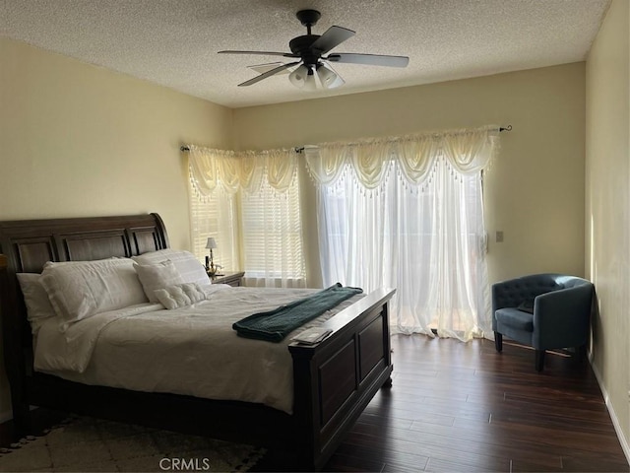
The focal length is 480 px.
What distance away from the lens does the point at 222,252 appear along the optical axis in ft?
19.1

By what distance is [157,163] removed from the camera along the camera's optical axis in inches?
191

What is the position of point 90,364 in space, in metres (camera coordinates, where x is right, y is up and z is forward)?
(-1.42, -0.80, 3.00)

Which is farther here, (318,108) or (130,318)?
(318,108)

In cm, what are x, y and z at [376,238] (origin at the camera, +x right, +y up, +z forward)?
(69, -3, 538)

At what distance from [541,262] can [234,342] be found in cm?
348

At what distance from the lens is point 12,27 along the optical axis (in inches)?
127

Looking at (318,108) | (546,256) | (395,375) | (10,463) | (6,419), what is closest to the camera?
(10,463)

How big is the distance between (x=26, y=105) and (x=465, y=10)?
3.24 m

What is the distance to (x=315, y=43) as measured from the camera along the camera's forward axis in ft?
9.62

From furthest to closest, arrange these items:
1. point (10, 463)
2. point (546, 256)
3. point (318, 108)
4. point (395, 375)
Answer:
1. point (318, 108)
2. point (546, 256)
3. point (395, 375)
4. point (10, 463)

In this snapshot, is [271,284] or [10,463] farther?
[271,284]

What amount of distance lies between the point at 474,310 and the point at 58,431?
3.86 m

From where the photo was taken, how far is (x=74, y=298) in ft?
10.4

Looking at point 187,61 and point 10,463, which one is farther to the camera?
point 187,61

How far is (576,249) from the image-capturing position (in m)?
4.66

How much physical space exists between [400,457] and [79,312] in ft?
7.29

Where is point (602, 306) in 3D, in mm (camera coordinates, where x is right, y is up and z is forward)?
(2187, -535, 3617)

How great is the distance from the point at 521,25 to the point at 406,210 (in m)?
2.20

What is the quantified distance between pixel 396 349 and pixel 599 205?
2220 mm

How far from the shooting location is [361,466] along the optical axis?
8.76 ft

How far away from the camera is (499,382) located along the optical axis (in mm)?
3781

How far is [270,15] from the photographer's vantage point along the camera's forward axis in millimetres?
3189
